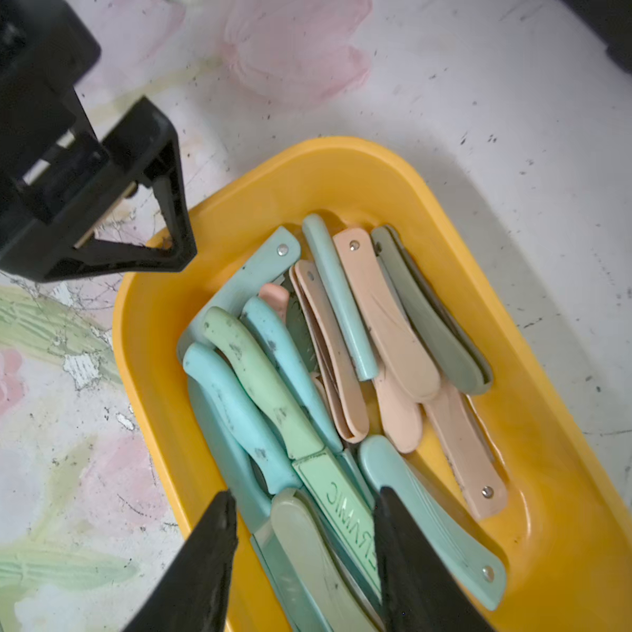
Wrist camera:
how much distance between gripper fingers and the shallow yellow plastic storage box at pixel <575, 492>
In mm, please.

130 millimetres

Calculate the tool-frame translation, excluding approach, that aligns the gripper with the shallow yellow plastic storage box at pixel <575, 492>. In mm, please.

116 millimetres right, then 43 millimetres down

